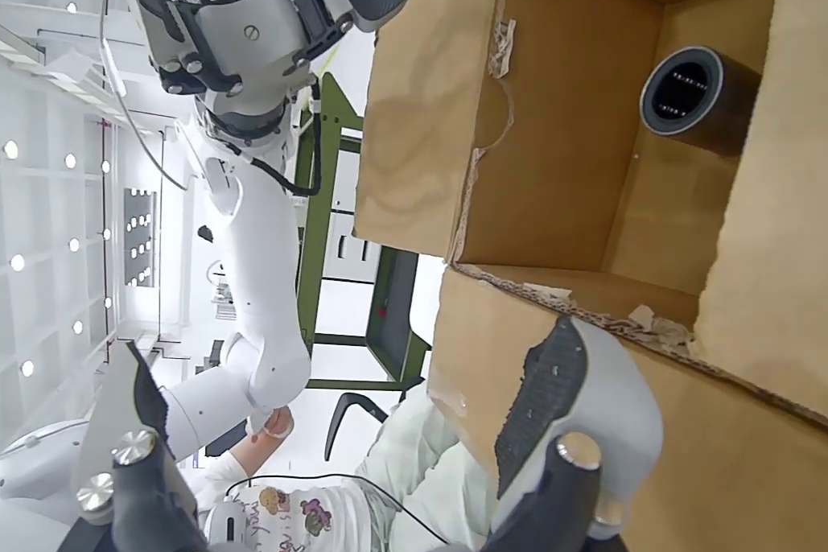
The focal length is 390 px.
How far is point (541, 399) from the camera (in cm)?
8.5
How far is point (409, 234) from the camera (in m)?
0.344
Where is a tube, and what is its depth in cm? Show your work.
Position in the image: (687, 96)
Edges: (684, 143), (715, 50)
Span in the image = √((715 - 684)² + (143 - 50)²) = 98 px
Actual span ≈ 5.0 cm
Depth = focal length × actual span / span in the image = 390 × 5.0 / 98 = 19.9 cm
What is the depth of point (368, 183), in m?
0.370
